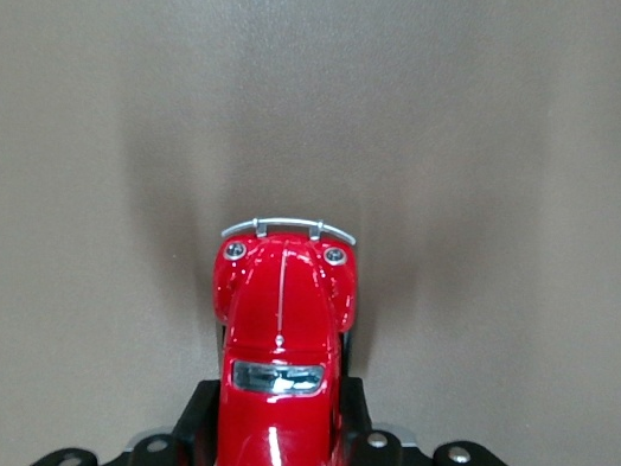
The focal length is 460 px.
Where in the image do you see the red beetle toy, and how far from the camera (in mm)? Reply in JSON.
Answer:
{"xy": [282, 368], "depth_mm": 139}

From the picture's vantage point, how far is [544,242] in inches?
5.91

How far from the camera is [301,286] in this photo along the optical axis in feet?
0.464

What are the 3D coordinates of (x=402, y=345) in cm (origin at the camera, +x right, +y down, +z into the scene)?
(3.1, 3.8, 15.7)

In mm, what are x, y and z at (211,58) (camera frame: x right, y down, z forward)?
(-31, -54, 141)

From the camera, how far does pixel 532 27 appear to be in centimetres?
13.7

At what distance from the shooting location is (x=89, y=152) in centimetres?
14.5

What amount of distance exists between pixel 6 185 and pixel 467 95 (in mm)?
150

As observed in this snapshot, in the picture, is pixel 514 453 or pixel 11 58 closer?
pixel 11 58

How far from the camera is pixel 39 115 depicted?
0.469 ft

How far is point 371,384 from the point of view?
162 millimetres

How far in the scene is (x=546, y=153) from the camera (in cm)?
14.4

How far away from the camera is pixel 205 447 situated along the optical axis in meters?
0.138

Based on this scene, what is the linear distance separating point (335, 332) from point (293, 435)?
1.30 inches

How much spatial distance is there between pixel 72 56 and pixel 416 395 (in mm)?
159

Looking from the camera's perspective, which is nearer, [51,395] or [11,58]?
[11,58]

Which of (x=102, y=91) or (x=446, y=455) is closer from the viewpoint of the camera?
(x=446, y=455)
